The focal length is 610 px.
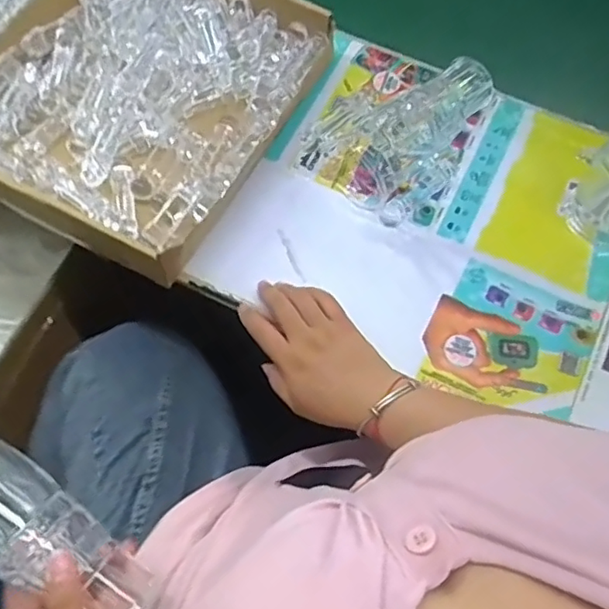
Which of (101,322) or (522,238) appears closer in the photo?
(522,238)

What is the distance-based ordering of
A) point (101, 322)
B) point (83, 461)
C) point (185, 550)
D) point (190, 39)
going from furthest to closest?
point (101, 322), point (190, 39), point (83, 461), point (185, 550)

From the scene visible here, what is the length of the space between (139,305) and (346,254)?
0.909 ft

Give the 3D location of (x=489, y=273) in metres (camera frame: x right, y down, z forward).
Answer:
(0.173, -0.029, 0.565)

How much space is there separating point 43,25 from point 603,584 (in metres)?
0.682

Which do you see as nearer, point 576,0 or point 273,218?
point 273,218

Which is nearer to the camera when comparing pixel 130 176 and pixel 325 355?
pixel 325 355

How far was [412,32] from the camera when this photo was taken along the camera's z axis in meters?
1.079

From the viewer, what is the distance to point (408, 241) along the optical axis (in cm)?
58.0

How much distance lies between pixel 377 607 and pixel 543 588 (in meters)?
0.069

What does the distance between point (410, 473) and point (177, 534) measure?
0.246 m

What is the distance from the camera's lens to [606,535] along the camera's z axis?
0.245 meters

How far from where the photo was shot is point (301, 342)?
0.510m

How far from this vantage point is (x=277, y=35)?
640 millimetres

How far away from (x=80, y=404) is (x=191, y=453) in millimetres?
129

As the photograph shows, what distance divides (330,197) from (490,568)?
1.336ft

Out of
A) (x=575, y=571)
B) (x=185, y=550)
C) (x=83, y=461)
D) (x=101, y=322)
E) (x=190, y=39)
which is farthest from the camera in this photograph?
(x=101, y=322)

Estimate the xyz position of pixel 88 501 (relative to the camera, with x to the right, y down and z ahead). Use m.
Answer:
(-0.186, 0.171, 0.535)

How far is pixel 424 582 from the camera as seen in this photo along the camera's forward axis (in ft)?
0.861

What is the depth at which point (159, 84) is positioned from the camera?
632 millimetres

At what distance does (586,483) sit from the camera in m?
0.277

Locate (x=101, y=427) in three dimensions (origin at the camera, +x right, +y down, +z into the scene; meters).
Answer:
(-0.185, 0.112, 0.566)

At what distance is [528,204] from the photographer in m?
0.603
